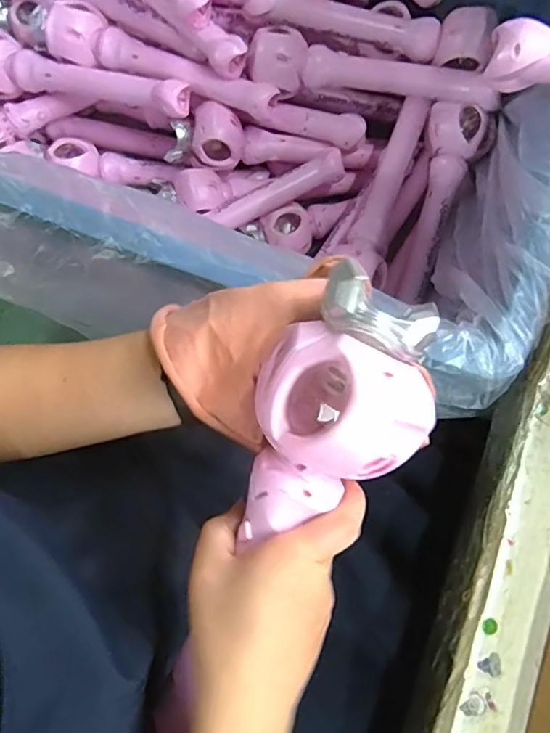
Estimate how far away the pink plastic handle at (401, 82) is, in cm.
67.7
